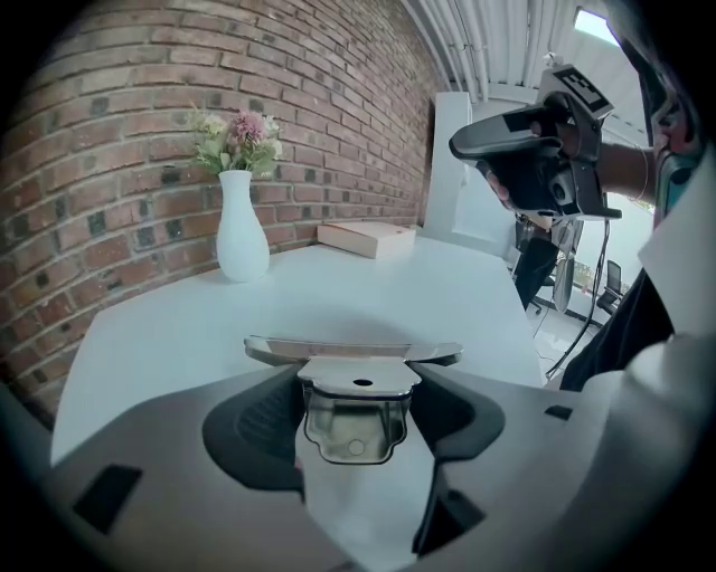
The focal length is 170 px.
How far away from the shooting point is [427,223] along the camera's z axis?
1357 mm

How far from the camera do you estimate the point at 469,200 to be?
6.232ft

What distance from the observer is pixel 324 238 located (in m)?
0.577

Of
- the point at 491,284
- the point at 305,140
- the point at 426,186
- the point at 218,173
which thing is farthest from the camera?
the point at 426,186

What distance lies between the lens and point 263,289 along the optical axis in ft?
0.966

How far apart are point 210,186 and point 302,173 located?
274mm

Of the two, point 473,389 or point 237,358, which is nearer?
point 473,389

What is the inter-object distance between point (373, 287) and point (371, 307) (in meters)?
0.070

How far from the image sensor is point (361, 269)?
1.321 feet

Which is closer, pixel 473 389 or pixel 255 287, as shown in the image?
pixel 473 389

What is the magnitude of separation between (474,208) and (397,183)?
1672 millimetres

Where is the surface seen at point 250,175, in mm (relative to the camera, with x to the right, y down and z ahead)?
(-199, -205, 256)

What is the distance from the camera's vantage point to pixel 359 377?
88mm

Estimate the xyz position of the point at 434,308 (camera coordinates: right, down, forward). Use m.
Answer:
(0.132, 0.041, 0.270)

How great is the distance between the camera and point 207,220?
312 mm

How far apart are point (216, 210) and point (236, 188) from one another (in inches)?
5.66

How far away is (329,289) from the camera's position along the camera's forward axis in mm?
309

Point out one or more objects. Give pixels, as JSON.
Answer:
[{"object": "bracket", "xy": [356, 411]}]
